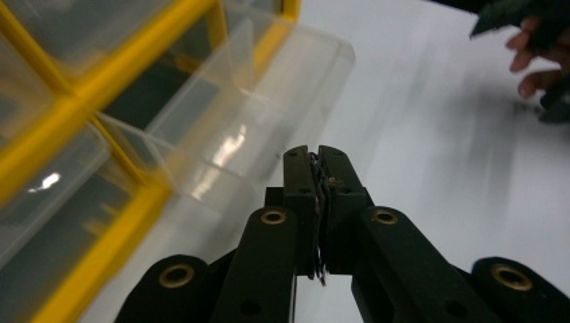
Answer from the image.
Prompt: What distance separates the point at 135,166 from the camera (inches)?
Response: 7.5

Prompt: Tell me how far into the scene the point at 260,225 sits, measured from the camera. (Unit: inches)
Response: 2.8

Prompt: How far do you reckon the point at 301,280 is from the point at 135,166 (inches)?
Response: 5.5

Prompt: Of the point at 484,183 and the point at 57,216, which is a longer way from the camera?
Response: point at 484,183

Prompt: Tell me: the point at 301,280 or the point at 308,121, which is nearer the camera?
Response: point at 308,121

Prompt: What's the camera depth reading for the point at 477,66 (inches)?
Response: 13.3

